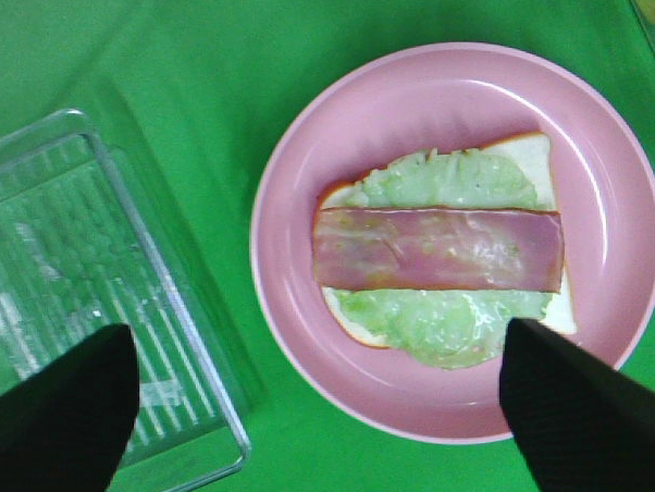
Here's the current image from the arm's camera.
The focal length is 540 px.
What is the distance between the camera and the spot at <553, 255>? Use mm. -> 274
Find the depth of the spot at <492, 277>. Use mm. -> 279
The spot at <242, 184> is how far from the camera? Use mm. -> 305
